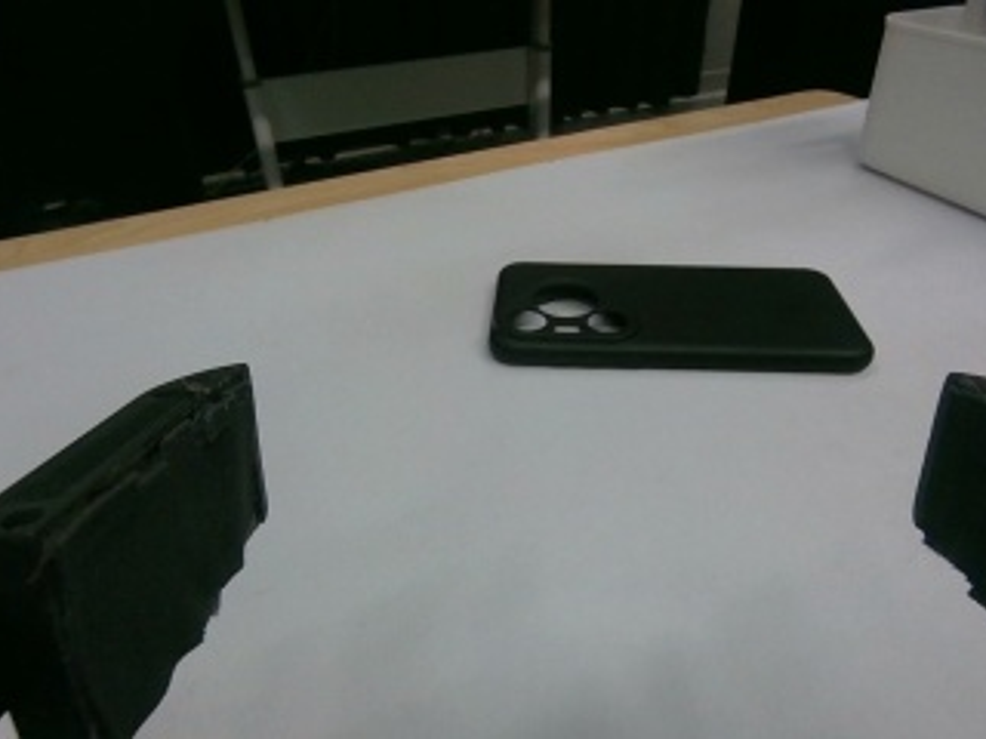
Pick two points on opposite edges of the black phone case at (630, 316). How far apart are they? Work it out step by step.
Physical span: about 16.0 cm
Edges: (494, 313), (855, 321)
Span in the image = sqrt((855 - 494)^2 + (321 - 313)^2) = 361 px
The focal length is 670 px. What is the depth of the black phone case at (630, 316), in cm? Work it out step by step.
Depth = focal length * physical span / span in the image = 670 * 16.0 / 361 = 29.7 cm
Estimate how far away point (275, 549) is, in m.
0.210
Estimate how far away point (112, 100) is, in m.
1.501
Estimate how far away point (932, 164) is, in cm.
42.1
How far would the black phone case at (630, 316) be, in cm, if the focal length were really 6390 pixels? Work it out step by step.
Depth = focal length * physical span / span in the image = 6390 * 16.0 / 361 = 283.2 cm
